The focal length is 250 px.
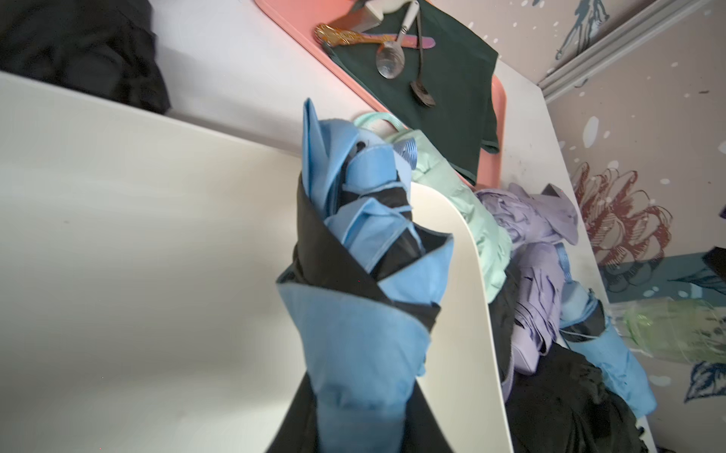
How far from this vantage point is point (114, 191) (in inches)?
6.11

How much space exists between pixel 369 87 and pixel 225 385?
289 millimetres

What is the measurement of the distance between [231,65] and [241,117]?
48mm

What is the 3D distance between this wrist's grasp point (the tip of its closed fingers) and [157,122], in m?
0.13

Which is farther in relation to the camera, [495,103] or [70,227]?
[495,103]

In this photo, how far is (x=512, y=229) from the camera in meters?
0.27

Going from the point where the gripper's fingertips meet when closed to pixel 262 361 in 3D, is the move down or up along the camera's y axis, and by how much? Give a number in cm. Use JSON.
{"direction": "down", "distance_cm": 3.8}

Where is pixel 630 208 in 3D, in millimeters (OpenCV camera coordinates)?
(546, -24, 509)

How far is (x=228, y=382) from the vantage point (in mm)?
159

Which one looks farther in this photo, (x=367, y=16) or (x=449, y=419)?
(x=367, y=16)

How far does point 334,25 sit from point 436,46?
183 millimetres

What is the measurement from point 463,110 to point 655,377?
59.4 centimetres

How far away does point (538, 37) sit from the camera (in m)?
0.57

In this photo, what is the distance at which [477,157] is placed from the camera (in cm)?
35.3

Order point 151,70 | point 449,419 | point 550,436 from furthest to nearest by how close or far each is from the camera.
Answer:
point 550,436 → point 449,419 → point 151,70

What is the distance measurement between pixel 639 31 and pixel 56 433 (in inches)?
36.76

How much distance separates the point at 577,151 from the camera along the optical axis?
597mm

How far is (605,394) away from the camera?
253 millimetres

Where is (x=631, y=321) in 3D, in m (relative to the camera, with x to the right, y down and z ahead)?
(0.407, 0.141, 0.378)

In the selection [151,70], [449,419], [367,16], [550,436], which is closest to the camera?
[151,70]

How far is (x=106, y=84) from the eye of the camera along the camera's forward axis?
126 mm

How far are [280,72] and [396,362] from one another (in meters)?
0.26

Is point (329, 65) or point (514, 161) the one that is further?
point (514, 161)

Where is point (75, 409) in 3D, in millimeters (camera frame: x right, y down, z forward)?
(-140, 88, 126)

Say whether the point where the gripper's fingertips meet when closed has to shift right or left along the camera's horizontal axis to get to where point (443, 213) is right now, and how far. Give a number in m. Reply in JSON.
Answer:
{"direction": "right", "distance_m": 0.067}

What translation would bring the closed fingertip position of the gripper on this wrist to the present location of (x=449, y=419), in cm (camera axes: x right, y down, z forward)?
(6.1, 7.5, 7.7)

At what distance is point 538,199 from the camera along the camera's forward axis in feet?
1.08
